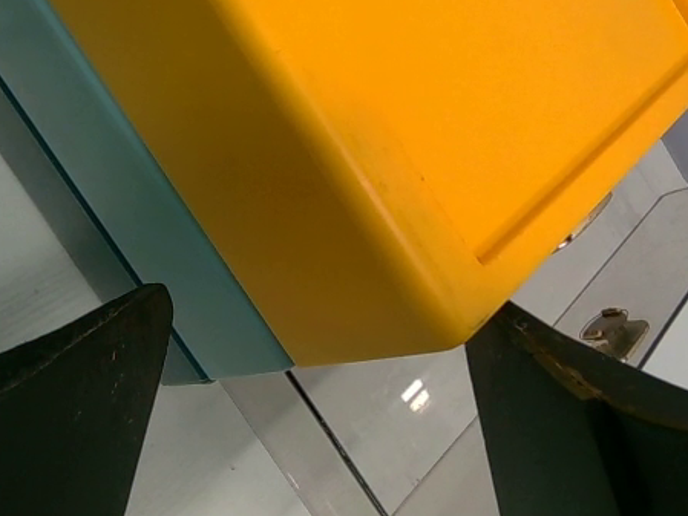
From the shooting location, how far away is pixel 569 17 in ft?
0.520

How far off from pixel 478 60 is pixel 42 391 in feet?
0.366

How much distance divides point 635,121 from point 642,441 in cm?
11.7

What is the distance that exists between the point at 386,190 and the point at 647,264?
1.057 feet

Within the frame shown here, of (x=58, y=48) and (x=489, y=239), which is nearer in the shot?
(x=489, y=239)

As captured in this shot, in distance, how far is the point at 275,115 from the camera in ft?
0.376

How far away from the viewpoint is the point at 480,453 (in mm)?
387

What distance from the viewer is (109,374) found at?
0.112m

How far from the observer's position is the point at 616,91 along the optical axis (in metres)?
0.161

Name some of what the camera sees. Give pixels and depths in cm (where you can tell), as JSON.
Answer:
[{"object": "yellow block", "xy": [391, 81], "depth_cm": 12.2}, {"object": "clear drawer", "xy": [651, 235]}]

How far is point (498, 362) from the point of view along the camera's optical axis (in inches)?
4.78

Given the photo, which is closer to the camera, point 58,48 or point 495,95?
point 495,95

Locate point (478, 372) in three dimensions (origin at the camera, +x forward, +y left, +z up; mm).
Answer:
(138, -31, -26)

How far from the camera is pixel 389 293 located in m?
0.121

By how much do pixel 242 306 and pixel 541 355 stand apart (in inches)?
4.10

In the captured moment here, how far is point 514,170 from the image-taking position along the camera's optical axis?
0.440ft

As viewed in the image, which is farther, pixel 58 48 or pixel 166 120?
pixel 58 48

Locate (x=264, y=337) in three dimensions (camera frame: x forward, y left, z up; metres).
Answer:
(0.182, 0.024, -0.024)
